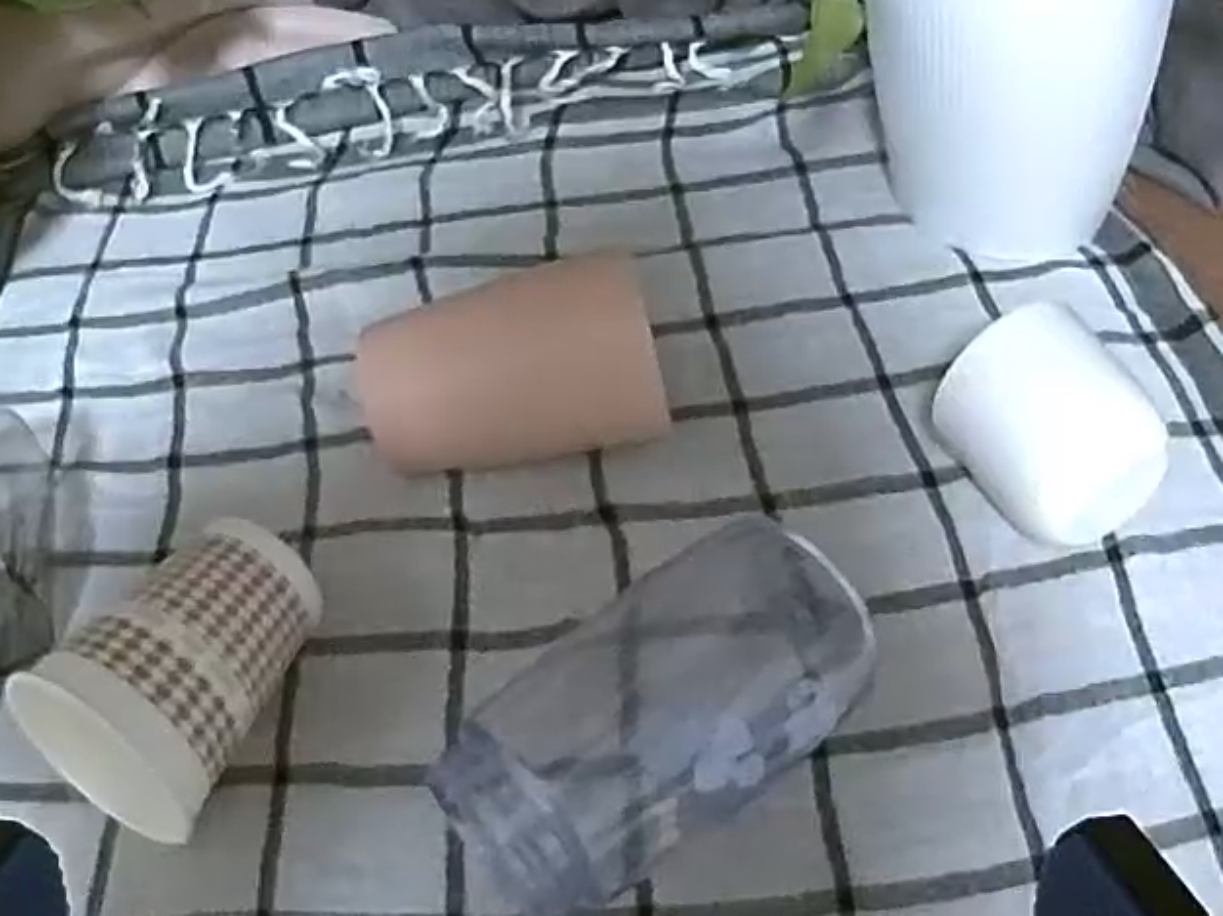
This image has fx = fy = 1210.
the tan cup at (534, 364)_width	0.065 metres
farther item, the patterned paper cup at (155, 690) vs the tan cup at (534, 364)	the tan cup
the white plant pot z distance from camera	0.423 metres
the tan cup at (534, 364) major axis length	0.106 metres
3D distance between the tan cup at (534, 364) and the white plant pot at (1012, 63)	0.222 metres
